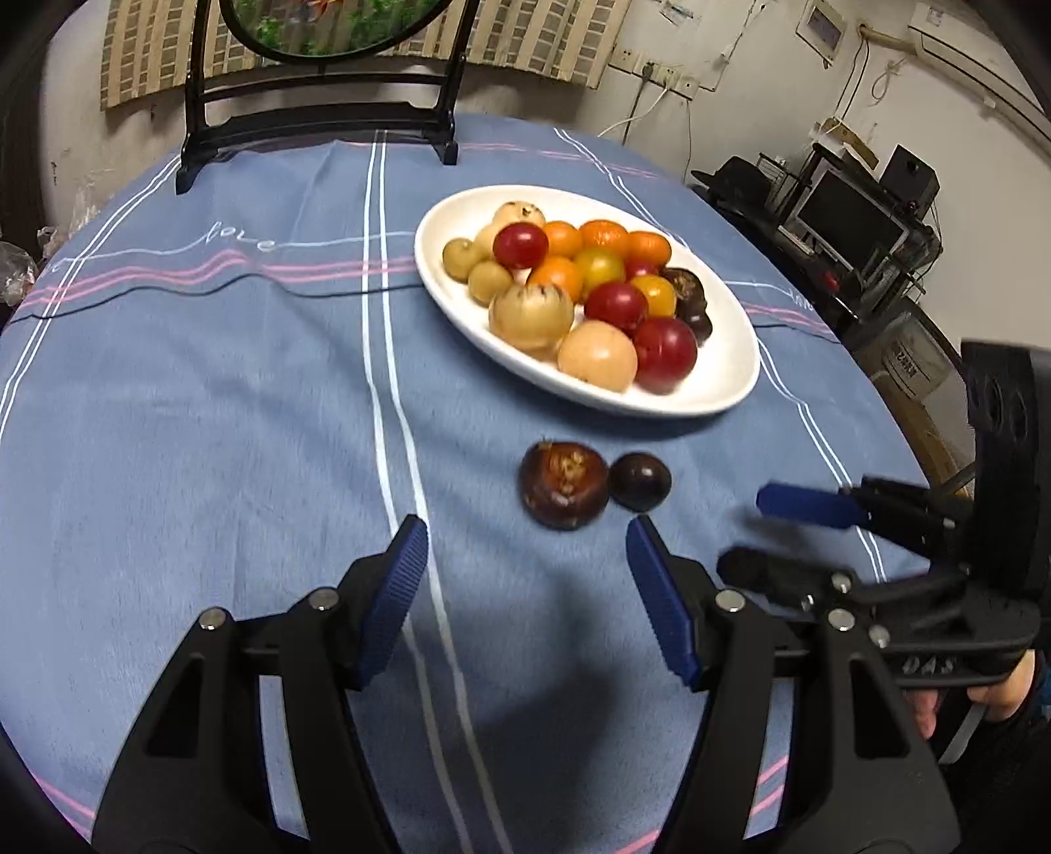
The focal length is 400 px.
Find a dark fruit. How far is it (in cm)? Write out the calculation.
Position in the image: (563, 491)
Opposite edges: (518, 485), (606, 485)
Apparent size = 606 - 518 = 88 px
Actual size ≈ 3.7 cm
Depth = focal length × actual size / apparent size = 400 × 3.7 / 88 = 16.8 cm
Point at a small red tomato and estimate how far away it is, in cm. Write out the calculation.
Position in the image: (519, 244)
Opposite edges: (492, 245), (548, 245)
Apparent size = 548 - 492 = 56 px
Actual size ≈ 3.3 cm
Depth = focal length × actual size / apparent size = 400 × 3.3 / 56 = 23.6 cm
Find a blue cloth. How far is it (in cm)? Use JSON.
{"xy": [191, 454], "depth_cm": 13.9}
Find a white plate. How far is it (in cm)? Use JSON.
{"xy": [724, 375], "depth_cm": 25.2}
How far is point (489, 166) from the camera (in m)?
0.424
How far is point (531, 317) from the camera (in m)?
0.193
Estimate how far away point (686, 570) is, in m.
0.087
